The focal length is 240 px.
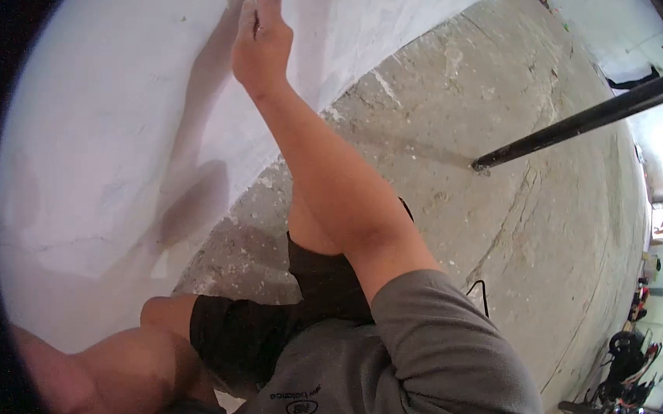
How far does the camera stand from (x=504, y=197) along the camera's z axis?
82.9 centimetres

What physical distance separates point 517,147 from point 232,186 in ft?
2.882

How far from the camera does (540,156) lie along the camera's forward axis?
89.2 centimetres

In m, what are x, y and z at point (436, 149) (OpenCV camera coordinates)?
(0.390, -0.221, 0.820)

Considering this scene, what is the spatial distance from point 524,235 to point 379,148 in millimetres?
796

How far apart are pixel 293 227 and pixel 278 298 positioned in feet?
1.489

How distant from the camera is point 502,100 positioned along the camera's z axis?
2.960 ft

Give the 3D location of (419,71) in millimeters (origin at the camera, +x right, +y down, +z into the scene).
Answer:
(363, -601, 864)

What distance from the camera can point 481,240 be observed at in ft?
2.624

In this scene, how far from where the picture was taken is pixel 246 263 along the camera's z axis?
71.4 cm

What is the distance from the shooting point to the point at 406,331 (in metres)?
0.172

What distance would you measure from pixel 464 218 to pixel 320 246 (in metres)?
0.704

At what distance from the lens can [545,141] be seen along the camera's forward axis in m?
0.445

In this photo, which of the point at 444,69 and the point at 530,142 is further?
the point at 444,69

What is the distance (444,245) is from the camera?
2.560ft

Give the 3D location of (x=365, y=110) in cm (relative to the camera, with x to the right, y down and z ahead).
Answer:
(11.8, -35.7, 82.2)

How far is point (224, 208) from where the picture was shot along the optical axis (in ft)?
2.263

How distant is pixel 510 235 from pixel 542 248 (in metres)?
0.256

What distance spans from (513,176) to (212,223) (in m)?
1.225
